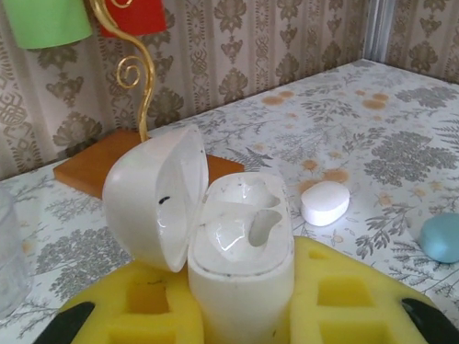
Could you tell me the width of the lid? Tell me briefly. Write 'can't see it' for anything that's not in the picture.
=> The lid has a width of 0.021 m.
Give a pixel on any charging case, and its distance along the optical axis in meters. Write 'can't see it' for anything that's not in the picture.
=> [240, 260], 0.063 m
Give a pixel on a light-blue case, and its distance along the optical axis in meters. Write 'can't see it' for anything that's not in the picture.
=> [450, 235], 0.330 m
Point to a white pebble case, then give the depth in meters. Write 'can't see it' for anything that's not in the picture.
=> [326, 203], 0.374 m
